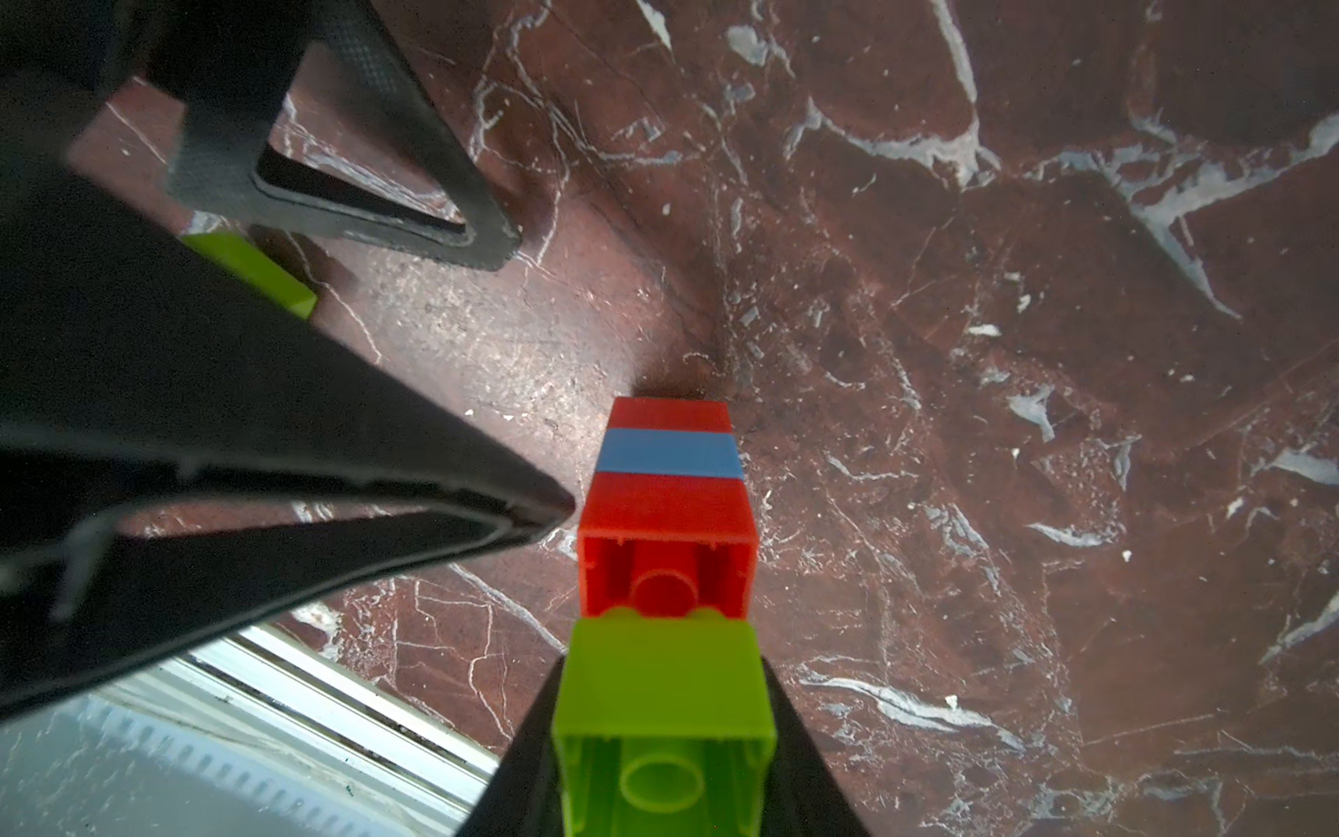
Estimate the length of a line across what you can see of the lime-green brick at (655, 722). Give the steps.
Real size ≈ 3.2 cm
Opposite edges: (552, 722), (773, 722)
Size in pixels = 773 - 552 = 221 px
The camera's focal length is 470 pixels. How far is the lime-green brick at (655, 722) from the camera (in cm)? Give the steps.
Distance from the camera = focal length * real size / size in pixels = 470 * 3.2 / 221 = 6.8 cm
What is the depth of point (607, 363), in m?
0.17
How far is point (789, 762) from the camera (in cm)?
6.8
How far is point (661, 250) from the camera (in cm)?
16.0
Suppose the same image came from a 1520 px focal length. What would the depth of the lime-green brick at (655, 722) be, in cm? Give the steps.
Distance from the camera = focal length * real size / size in pixels = 1520 * 3.2 / 221 = 22.0 cm
